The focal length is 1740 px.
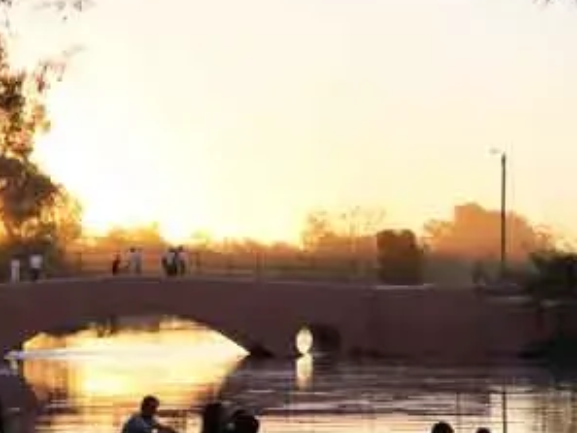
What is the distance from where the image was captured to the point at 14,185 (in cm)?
5797

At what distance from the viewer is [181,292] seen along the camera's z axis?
59720 millimetres

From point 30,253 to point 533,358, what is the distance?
18660mm

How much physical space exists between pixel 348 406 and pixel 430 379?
11295 millimetres

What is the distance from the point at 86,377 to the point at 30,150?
21.2ft

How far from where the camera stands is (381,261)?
6909cm

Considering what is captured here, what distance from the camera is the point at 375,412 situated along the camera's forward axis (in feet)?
109

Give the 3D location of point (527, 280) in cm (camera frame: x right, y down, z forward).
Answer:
(851, 229, 6219)

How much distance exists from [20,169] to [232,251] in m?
11.0

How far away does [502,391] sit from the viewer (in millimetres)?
41129

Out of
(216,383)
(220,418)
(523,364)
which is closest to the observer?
(220,418)

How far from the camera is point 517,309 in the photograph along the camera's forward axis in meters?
61.3

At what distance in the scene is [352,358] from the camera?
6036 centimetres

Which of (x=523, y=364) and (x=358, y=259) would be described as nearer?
(x=523, y=364)

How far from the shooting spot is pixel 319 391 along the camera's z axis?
41427 millimetres

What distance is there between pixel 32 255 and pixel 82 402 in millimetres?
26200

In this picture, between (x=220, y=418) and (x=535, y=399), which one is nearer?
(x=220, y=418)

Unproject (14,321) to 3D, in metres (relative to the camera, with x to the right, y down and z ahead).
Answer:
(-8.99, 3.44, 56.90)

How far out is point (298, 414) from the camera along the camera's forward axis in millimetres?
33230

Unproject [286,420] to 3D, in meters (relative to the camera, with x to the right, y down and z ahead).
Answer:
(-0.03, 3.71, 31.57)

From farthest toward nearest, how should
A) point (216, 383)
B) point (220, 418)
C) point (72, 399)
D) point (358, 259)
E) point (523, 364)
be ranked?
1. point (358, 259)
2. point (523, 364)
3. point (216, 383)
4. point (72, 399)
5. point (220, 418)

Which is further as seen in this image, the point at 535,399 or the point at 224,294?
the point at 224,294

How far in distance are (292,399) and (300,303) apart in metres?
23.1
